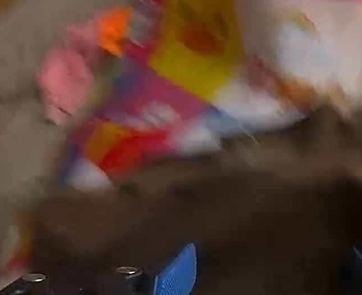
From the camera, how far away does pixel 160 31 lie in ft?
2.265

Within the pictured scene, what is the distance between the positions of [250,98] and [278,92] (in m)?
0.042

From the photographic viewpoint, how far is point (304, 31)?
44.3 centimetres

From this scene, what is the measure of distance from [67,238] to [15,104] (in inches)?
46.56

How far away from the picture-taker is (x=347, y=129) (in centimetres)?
19.9

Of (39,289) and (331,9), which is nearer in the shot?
(39,289)

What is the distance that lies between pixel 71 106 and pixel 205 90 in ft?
1.213

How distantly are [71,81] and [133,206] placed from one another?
0.759 m

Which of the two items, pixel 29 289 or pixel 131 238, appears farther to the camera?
pixel 131 238

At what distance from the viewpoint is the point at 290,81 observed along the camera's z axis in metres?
0.482

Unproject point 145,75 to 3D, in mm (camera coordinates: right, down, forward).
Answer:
(-62, -123, 713)

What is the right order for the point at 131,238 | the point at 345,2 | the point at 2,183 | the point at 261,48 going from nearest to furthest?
the point at 131,238, the point at 345,2, the point at 261,48, the point at 2,183

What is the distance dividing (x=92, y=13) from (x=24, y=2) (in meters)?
0.327

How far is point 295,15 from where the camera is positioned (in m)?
0.439

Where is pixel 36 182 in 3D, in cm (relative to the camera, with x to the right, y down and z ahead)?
(-28.0, 6.5, 77.5)

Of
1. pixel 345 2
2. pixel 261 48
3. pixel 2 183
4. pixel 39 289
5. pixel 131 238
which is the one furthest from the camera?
pixel 2 183

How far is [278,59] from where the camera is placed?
48.4 cm

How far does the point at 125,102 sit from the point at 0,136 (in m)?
0.562

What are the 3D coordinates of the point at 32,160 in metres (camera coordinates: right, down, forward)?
(-0.315, 0.025, 0.845)

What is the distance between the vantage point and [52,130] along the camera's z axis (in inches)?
33.72

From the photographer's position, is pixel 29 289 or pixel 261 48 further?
pixel 261 48

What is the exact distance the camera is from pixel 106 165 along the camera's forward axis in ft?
1.206

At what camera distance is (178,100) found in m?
0.617
